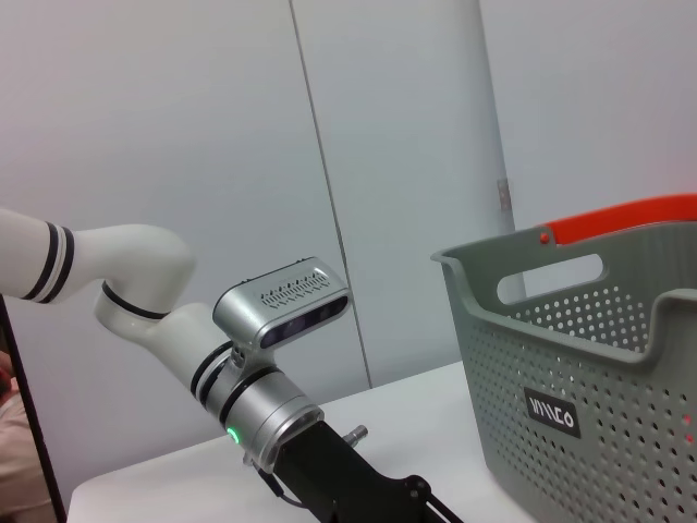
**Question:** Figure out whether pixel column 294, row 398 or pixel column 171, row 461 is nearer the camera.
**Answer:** pixel column 294, row 398

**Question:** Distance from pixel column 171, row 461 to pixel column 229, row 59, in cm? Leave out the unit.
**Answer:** 48.2

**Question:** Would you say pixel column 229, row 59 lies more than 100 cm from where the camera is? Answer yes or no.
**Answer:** no

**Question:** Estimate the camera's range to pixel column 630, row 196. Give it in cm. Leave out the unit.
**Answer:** 71.9

